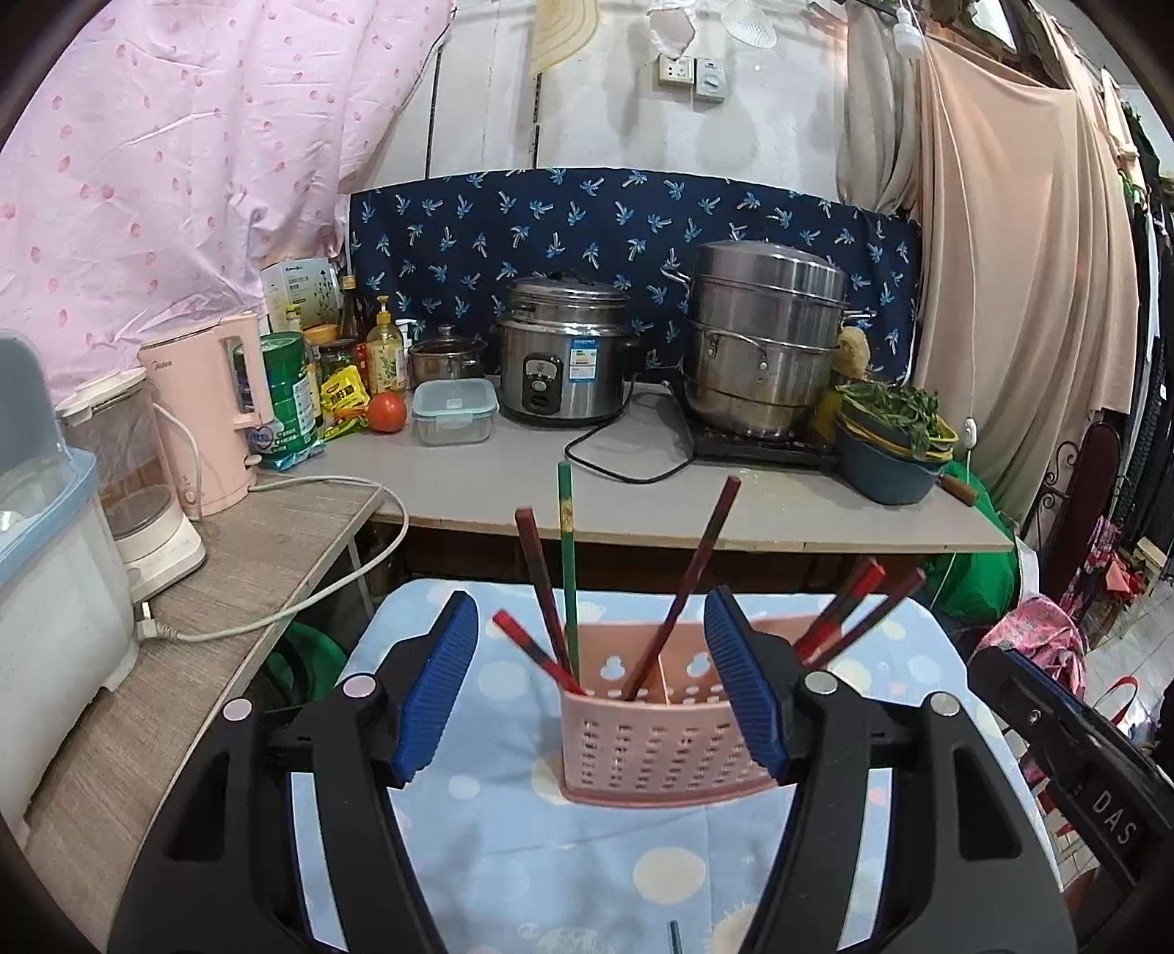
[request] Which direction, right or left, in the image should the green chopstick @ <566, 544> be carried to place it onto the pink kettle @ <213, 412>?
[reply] left
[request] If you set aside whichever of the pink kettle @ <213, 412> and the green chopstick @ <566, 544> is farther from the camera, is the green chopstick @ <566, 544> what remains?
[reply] yes
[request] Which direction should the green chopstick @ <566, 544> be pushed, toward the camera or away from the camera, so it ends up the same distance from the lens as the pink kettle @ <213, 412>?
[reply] away from the camera
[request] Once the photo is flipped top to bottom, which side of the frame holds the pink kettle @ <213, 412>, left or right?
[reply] left
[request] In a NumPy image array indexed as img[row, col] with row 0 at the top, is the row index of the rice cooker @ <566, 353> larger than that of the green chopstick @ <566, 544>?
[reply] no
